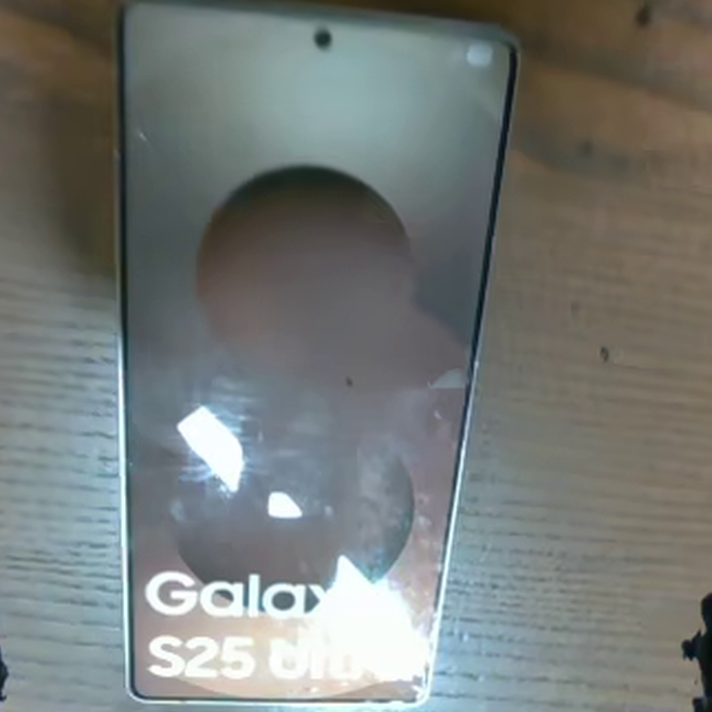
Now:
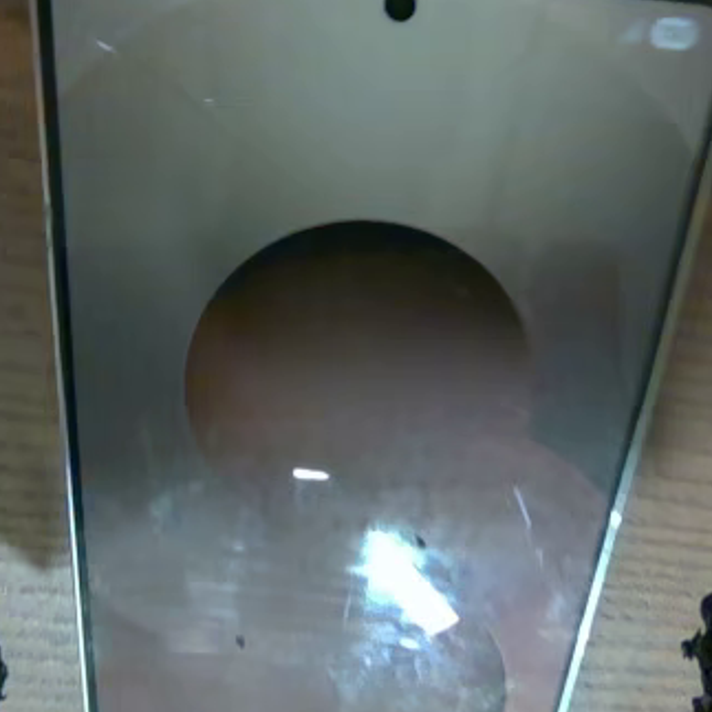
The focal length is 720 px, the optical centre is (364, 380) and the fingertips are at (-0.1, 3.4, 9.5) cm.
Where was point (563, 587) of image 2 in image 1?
[447, 416]
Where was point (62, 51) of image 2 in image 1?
[131, 72]
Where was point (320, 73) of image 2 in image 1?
[280, 80]
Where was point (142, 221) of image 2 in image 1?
[172, 168]
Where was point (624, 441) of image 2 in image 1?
[477, 310]
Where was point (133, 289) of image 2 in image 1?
[165, 211]
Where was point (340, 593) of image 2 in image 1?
[296, 422]
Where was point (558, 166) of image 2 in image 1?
[420, 135]
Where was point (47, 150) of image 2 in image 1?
[118, 128]
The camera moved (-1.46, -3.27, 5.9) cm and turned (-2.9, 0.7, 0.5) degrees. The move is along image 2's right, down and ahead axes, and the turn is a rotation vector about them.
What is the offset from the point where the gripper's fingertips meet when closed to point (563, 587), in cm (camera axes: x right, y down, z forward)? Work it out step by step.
Same point in image 1: (447, 416)
Lens distortion: small
With the camera's turn undone = (447, 416) rotated by (2.9, -0.7, -0.5) degrees = (438, 379)
Parallax in y = 379 - 587 = -208 px
Pixels from centre = 379 - 380 = -1 px
Depth = (focal length × move down - pixels from centre × move ahead) / parallax = (720 × (-3.27) - (-1) × 5.9) / (-208) = (-2354.4 - (-5.9)) / (-208) = -2348.5 / (-208) = 11.3 cm
Right of the camera = (x - centre x) × depth / focal length = (563 - 364) × 11.3 / 720 = 3.1 cm
Down from the camera = (y - centre y) × depth / focal length = (587 - 380) × 11.3 / 720 = 3.2 cm
Offset = (right, down, depth) - fingertips = (3.1, 3.2, 11.3) - (-0.1, 3.4, 9.5) = (3.2, -0.2, 1.8) cm
Would closing now pinch that exact spot? no
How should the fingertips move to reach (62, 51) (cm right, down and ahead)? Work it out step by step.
Same point in image 1: (131, 72)
Lens distortion: small
With the camera's turn undone = (131, 72) rotated by (2.9, -0.7, -0.5) degrees = (113, 29)
Parallax in x = 113 - 62 = 51 px
Pixels from centre = 113 - 364 = -251 px
Depth = (focal length × move right - pixels from centre × move ahead) / parallax = (720 × (-1.46) - (-251) × 5.9) / 51 = (-1051.2 - (-1480.9)) / 51 = 429.7 / 51 = 8.4 cm
Right of the camera = (x - centre x) × depth / focal length = (62 - 364) × 8.4 / 720 = -3.5 cm
Down from the camera = (y - centre y) × depth / focal length = (51 - 380) × 8.4 / 720 = -3.8 cm
Offset = (right, down, depth) - fingertips = (-3.5, -3.8, 8.4) - (-0.1, 3.4, 9.5) = (-3.4, -7.2, -1.1) cm
Would closing now pinch that exact spot? no
